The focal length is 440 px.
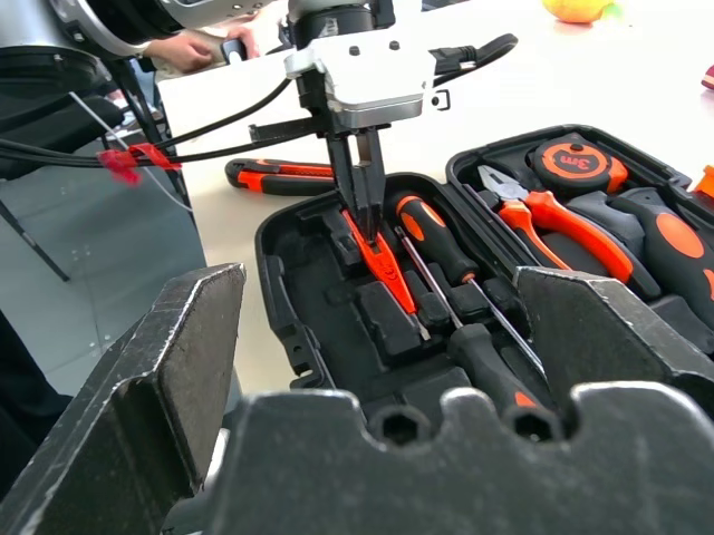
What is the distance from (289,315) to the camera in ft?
0.819

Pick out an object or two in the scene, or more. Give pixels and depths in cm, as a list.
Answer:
- utility knife (280, 174): 36.6 cm

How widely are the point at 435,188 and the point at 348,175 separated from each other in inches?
2.99

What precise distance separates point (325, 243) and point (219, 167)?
6.17 inches

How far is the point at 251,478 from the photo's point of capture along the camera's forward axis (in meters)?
0.046

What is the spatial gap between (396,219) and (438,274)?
0.060 meters

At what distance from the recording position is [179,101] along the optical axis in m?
0.507

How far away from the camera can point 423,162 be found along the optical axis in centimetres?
35.5

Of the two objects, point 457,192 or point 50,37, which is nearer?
point 50,37

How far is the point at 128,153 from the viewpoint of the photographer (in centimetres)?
31.8

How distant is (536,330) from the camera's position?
0.095m

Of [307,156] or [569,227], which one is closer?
[569,227]

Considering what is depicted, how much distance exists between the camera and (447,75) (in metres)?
0.239

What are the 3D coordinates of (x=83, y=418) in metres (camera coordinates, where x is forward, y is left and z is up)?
(0.057, 0.035, -0.020)

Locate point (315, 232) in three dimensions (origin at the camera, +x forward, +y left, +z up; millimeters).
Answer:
(316, 26, 24)

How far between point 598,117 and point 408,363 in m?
0.276

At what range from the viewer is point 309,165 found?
14.29 inches

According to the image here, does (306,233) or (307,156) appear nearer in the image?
(306,233)
